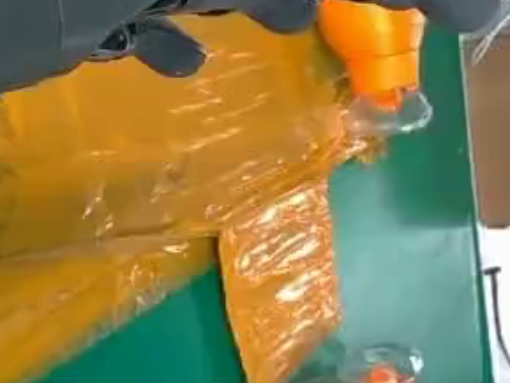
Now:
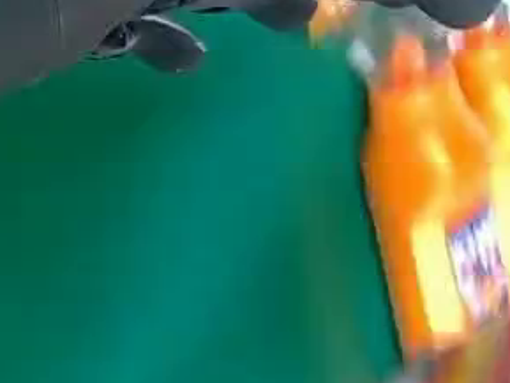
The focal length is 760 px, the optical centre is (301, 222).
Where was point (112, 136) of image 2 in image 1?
out of view
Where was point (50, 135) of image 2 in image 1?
out of view
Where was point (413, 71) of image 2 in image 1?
out of view
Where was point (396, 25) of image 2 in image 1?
out of view
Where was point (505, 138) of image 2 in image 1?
out of view
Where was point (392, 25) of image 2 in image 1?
out of view
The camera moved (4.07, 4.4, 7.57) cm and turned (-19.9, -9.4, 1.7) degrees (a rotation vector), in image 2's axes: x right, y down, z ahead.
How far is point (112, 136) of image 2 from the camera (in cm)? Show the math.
Match in image 1: out of view, so can't triangulate
Estimated depth ≈ 30.7 cm
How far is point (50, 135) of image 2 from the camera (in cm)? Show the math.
Match in image 1: out of view, so can't triangulate
Estimated depth ≈ 28.6 cm
